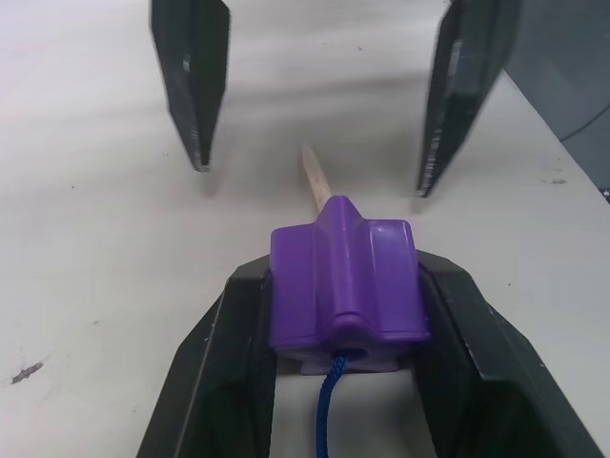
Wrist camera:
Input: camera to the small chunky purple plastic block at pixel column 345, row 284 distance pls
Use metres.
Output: Depth: 0.068 m.
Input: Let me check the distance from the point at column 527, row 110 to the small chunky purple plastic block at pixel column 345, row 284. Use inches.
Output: 4.6 in
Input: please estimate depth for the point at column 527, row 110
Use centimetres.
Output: I'd estimate 13.8 cm.
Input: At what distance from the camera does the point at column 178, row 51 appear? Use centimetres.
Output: Maybe 9.8 cm.
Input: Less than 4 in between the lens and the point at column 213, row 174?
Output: no
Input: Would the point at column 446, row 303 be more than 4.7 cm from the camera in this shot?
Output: yes
